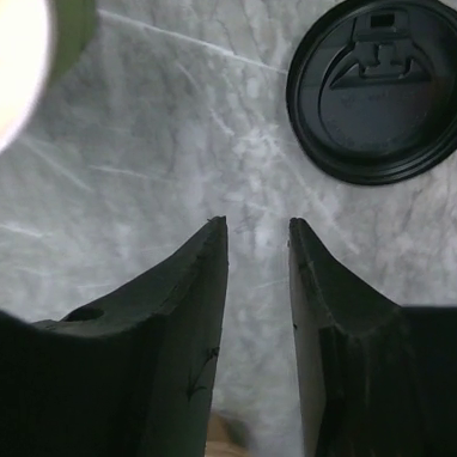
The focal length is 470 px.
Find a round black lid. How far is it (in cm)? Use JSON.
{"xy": [387, 85], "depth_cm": 22.3}
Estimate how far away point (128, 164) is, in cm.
24.6
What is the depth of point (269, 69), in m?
0.234
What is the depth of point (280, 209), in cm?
26.6
